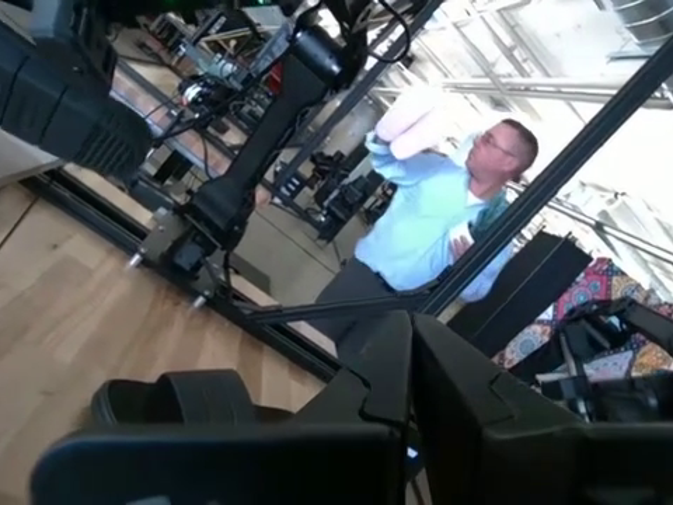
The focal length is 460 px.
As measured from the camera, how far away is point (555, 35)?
3446 mm

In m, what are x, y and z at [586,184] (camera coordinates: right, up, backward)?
(2.428, 0.662, -4.199)

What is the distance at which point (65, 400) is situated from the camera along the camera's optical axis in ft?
1.380

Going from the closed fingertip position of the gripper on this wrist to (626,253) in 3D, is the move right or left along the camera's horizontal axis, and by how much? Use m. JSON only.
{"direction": "right", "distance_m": 2.581}

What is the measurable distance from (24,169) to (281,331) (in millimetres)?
514

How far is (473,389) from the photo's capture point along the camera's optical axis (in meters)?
0.065

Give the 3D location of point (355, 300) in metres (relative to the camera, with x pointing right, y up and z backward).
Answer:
(0.034, -0.083, -0.784)

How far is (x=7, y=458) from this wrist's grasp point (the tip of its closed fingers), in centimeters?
36.6

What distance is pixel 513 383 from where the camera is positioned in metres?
0.067

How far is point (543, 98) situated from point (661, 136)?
1.189m

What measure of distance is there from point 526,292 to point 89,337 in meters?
3.176

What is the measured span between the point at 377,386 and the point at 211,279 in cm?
72.0

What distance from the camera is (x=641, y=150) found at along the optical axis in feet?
11.109

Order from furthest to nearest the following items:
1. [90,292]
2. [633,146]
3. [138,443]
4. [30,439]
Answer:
[633,146] > [90,292] > [30,439] > [138,443]

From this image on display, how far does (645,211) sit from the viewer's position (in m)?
3.687

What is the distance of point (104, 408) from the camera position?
0.413 metres

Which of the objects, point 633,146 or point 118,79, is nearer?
point 118,79

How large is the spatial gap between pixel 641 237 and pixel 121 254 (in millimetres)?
4259

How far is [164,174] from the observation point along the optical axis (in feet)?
10.101

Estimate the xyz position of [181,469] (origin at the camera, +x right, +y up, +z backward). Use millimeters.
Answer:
(-11, -16, -35)

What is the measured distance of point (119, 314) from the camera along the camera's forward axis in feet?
1.901

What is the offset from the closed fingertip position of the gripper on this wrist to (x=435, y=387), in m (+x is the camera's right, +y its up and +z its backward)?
(-0.003, -0.003, 0.032)

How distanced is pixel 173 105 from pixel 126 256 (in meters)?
1.377

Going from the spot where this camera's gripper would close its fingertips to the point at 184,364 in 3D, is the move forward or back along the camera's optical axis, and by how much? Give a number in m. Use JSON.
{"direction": "forward", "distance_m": 0.477}

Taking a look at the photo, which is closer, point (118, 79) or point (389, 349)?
point (389, 349)

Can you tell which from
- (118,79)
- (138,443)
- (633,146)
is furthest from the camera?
(633,146)

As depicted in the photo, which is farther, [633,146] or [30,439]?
[633,146]
